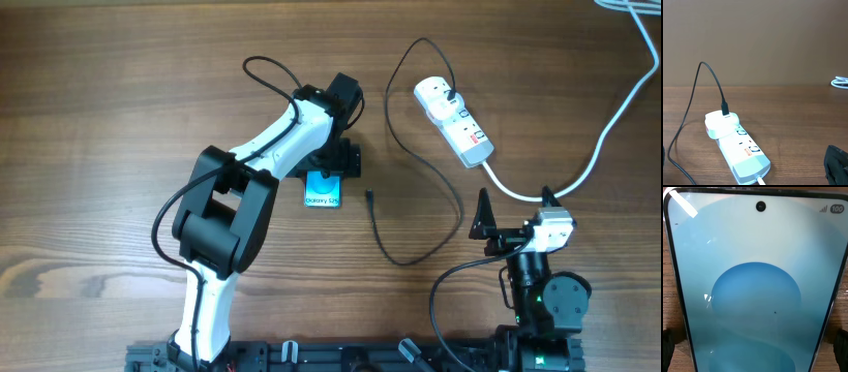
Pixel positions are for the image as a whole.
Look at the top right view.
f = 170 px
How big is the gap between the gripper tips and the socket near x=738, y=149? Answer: 9.0 inches
